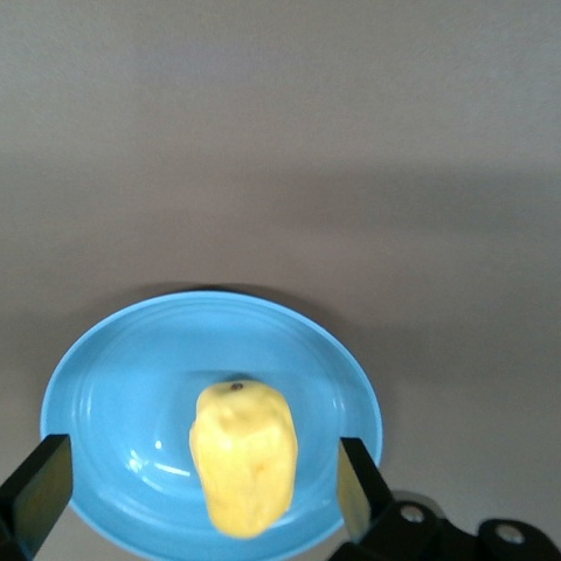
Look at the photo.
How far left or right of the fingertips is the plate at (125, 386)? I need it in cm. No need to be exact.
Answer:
left 6
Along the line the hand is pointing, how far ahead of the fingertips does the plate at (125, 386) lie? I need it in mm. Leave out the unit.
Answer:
106
